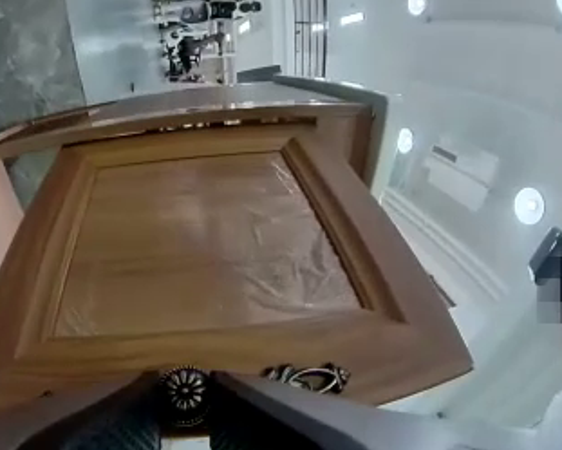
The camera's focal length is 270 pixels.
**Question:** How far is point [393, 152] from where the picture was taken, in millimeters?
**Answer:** about 330 millimeters

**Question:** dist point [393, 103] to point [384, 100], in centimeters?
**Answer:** about 1.1 centimeters

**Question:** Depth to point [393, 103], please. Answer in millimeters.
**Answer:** about 309 millimeters

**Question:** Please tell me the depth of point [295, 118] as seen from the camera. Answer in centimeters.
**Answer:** about 30.5 centimeters

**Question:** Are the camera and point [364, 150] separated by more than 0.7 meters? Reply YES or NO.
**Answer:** NO

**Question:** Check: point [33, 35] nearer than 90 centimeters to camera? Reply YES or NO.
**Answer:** YES

